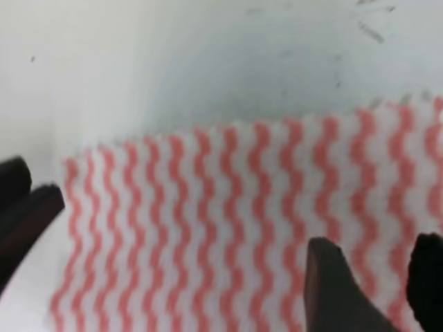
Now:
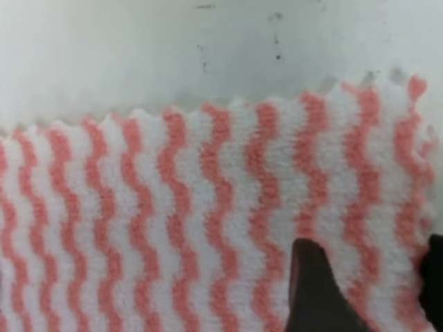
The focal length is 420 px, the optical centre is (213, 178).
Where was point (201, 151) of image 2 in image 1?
[280, 150]
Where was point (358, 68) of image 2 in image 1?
[397, 91]
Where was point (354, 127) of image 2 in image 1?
[394, 133]
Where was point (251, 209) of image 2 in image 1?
[316, 192]
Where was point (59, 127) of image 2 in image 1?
[178, 134]
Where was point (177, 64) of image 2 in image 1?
[266, 90]
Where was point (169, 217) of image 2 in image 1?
[253, 198]
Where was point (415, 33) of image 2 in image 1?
[438, 67]
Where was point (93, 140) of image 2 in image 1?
[202, 143]
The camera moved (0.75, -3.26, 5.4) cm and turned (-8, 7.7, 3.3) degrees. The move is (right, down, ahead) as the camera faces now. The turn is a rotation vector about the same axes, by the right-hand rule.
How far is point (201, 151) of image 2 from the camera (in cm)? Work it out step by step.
Match in image 1: (280, 150)
Lens distortion: small
Corrected for the turn = (280, 150) rotated by (8, -7.7, -3.3) degrees = (220, 89)
Shift in y = 89 - 151 = -62 px
Pixels from centre = 89 - 178 = -89 px
Depth = (focal length · move down - pixels from centre · move ahead) / shift = (420 · (-3.26) - (-89) · 5.4) / (-62) = (-1369.2 - (-480.6)) / (-62) = -888.6 / (-62) = 14.3 cm
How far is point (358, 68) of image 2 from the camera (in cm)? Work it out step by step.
Match in image 1: (397, 91)
Lens distortion: small
Corrected for the turn = (397, 91) rotated by (8, -7.7, -3.3) degrees = (332, 24)
Shift in y = 24 - 68 = -44 px
Pixels from centre = 24 - 178 = -154 px
Depth = (focal length · move down - pixels from centre · move ahead) / shift = (420 · (-3.26) - (-154) · 5.4) / (-44) = (-1369.2 - (-831.6)) / (-44) = -537.6 / (-44) = 12.2 cm
